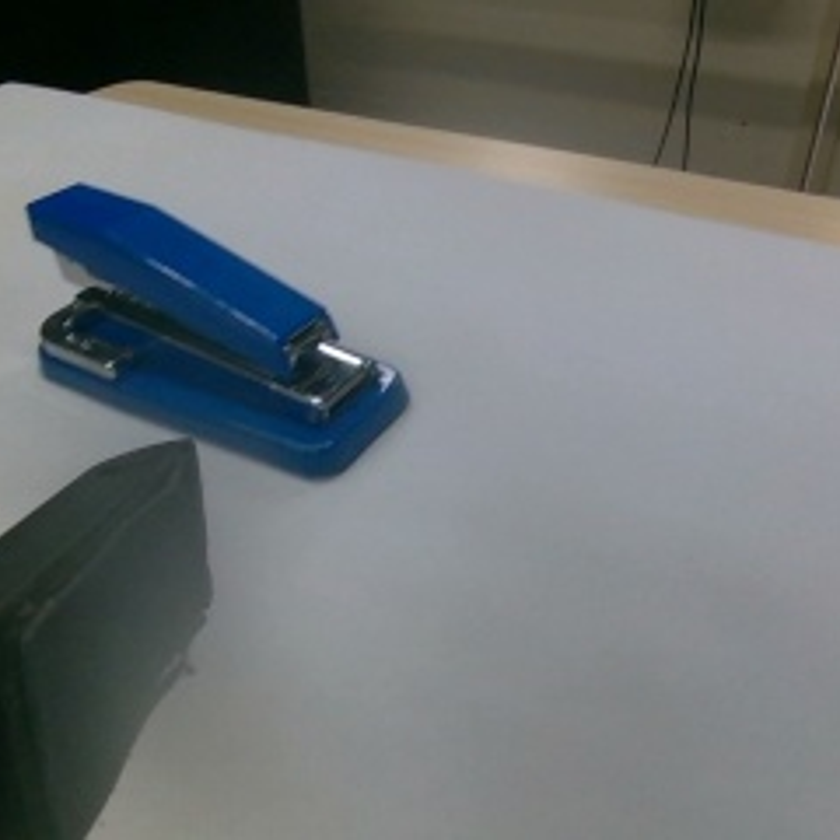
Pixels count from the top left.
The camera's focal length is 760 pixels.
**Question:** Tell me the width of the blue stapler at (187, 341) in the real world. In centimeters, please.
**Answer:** 5.6 cm wide.

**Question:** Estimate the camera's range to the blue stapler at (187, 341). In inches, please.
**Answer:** Looks like 9.5 in.

